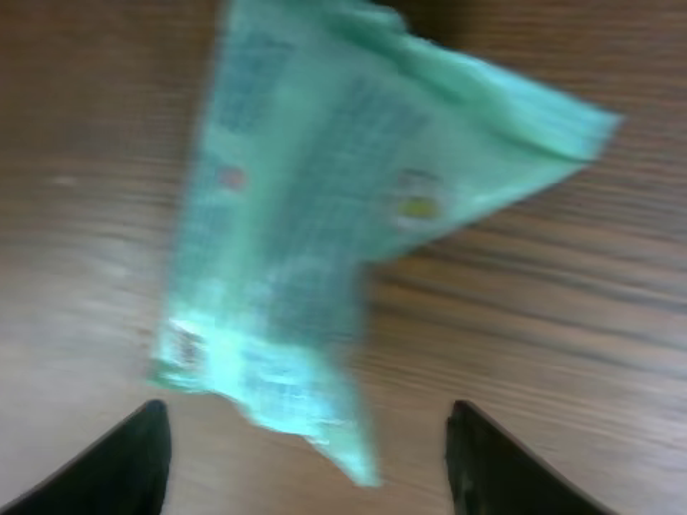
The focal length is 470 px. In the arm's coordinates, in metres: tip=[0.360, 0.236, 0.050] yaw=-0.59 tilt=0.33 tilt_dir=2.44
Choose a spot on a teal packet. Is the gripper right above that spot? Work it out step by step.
Teal packet: at (378, 138)
Where the gripper would land: (329, 369)
Error right in the image: about 0.005 m
Error up in the image: about 0.053 m
Image right, in the arm's axes = (cos(yaw), sin(yaw)) = (cos(-0.59), sin(-0.59)) = (0.831, -0.556)
Image up, in the arm's axes = (-sin(yaw), cos(yaw)) = (0.556, 0.831)
Move = error right * image right + error up * image up = 0.005 * (0.831, -0.556) + 0.053 * (0.556, 0.831) = (0.034, 0.041) m
New position = tip + move = (0.360, 0.236) + (0.034, 0.041) = (0.394, 0.277) m
Distance to move = sqrt(0.034^2 + 0.041^2) = 0.053 m
Lined up (within 0.02 m)? 0.053 >= 0.02, so no
